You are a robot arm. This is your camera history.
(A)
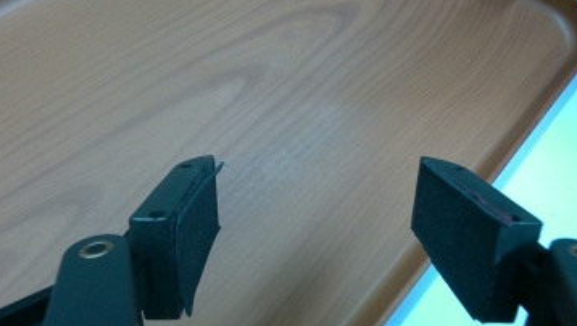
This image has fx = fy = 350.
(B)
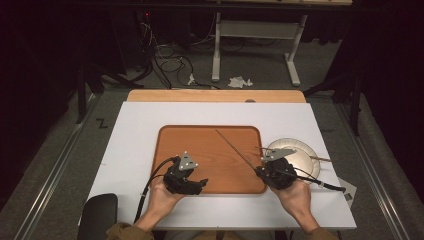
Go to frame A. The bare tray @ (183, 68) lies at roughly 0.187 m from the camera.
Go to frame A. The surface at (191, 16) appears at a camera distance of 0.204 m.
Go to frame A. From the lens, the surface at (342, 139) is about 0.172 m away.
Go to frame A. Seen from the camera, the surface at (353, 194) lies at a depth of 0.160 m.
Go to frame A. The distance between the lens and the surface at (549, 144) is 0.178 m.
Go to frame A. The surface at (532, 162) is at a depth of 0.173 m.
